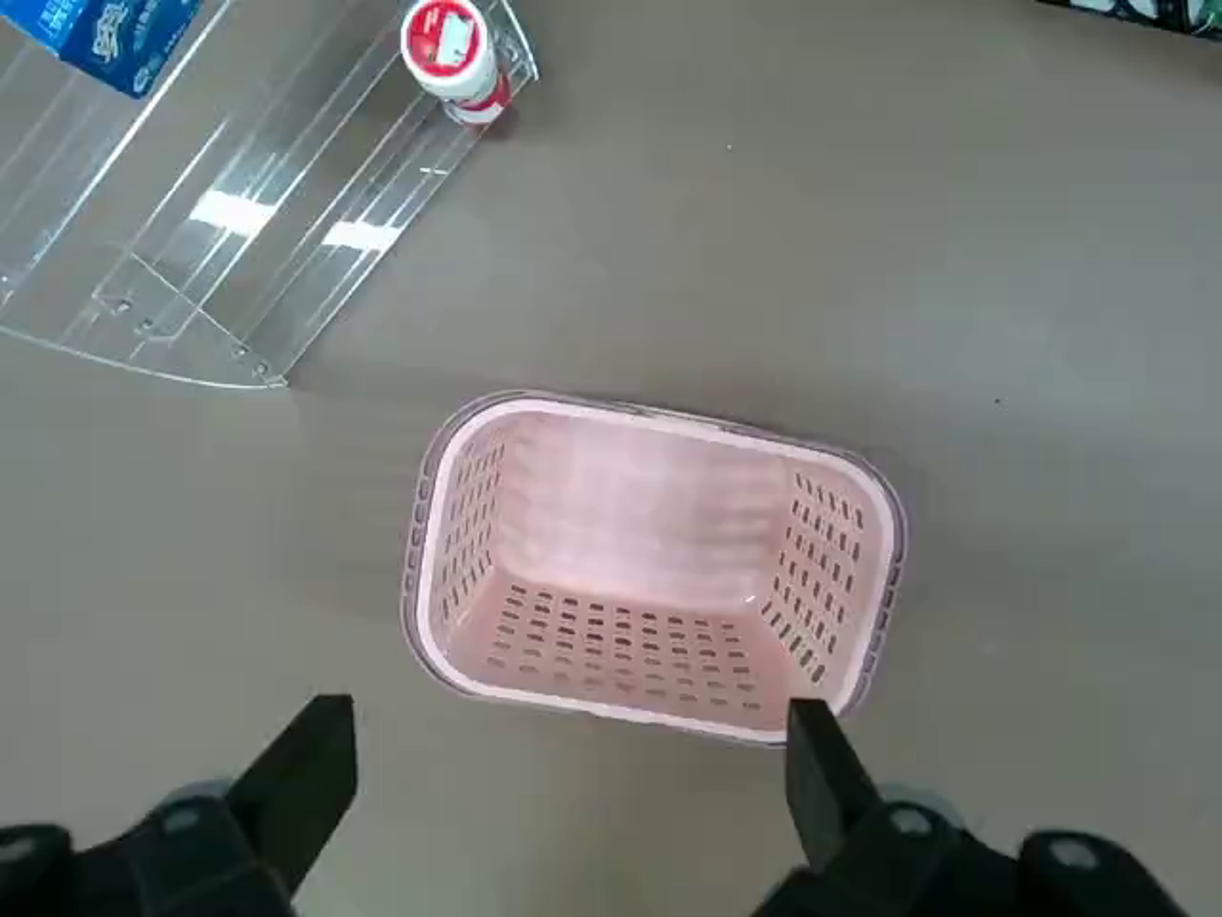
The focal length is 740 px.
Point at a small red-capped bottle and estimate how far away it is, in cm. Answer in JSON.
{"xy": [447, 44], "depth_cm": 44.6}
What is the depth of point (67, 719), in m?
0.648
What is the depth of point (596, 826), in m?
0.680
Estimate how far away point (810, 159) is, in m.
0.577
